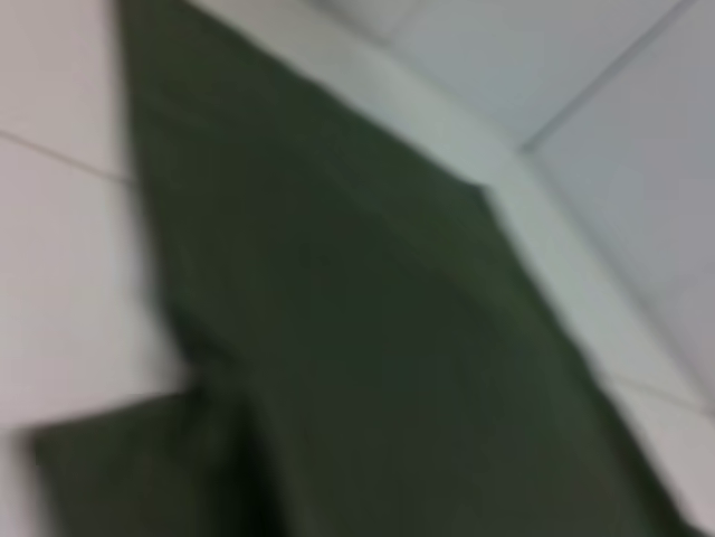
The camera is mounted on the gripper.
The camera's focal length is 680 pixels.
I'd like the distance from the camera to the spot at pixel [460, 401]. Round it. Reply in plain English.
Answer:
Approximately 45 centimetres.
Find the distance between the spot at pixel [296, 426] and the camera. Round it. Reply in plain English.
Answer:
Roughly 32 centimetres from the viewpoint.
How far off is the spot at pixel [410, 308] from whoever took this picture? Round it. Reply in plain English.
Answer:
About 49 centimetres.
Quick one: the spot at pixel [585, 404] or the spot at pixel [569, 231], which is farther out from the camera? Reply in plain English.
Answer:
It's the spot at pixel [569, 231].
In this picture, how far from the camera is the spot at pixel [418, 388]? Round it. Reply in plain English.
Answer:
That's 42 centimetres.
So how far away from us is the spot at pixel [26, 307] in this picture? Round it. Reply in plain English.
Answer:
Roughly 27 centimetres from the viewpoint.
